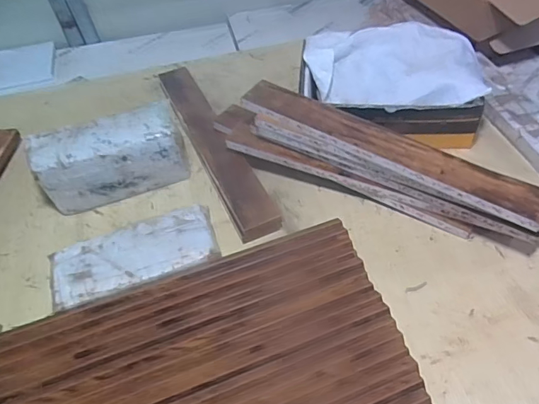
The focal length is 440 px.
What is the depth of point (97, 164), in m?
0.665
